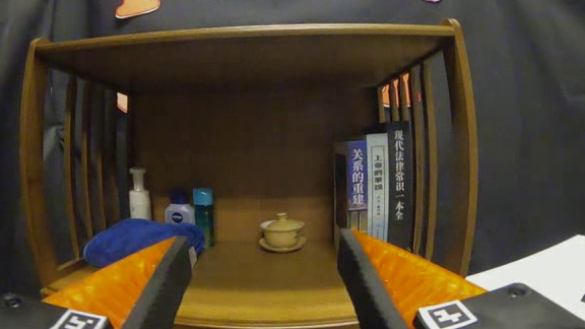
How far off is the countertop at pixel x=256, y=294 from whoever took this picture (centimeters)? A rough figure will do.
46

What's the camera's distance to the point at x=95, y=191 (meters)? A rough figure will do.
0.54

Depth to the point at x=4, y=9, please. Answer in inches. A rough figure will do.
29

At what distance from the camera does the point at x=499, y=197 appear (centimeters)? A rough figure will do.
115

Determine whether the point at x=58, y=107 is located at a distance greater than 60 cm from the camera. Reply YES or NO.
YES

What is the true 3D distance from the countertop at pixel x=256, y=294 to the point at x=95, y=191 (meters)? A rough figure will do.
0.35

